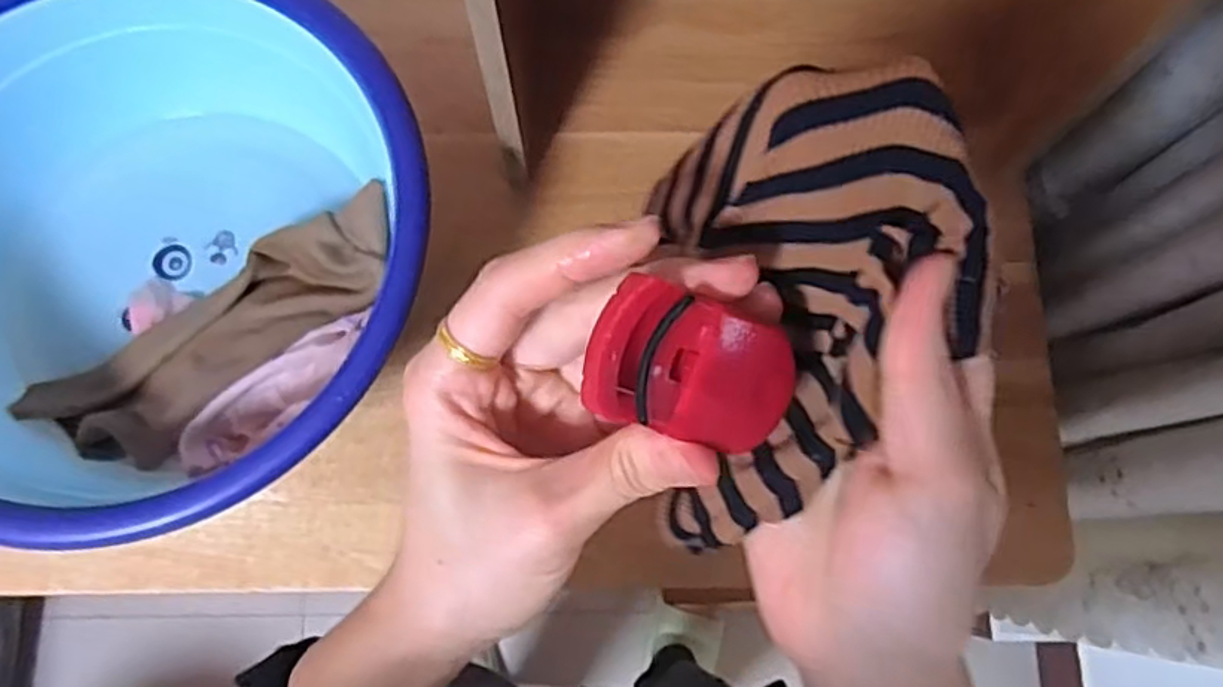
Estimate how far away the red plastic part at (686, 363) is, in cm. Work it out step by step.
Endpoints: (590, 335), (790, 402)
Actual size: about 5.6 cm
Size in pixels = sqrt((790 - 590)^2 + (402 - 335)^2) = 211 px
Focal length: about 870 px
Distance = focal length * actual size / size in pixels = 870 * 5.6 / 211 = 23.1 cm
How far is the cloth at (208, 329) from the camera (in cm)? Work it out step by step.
Endpoints: (76, 450), (384, 188)
Actual size: about 29.1 cm
Size in pixels = sqrt((384 - 76)^2 + (450 - 188)^2) = 404 px
Distance = focal length * actual size / size in pixels = 870 * 29.1 / 404 = 62.7 cm
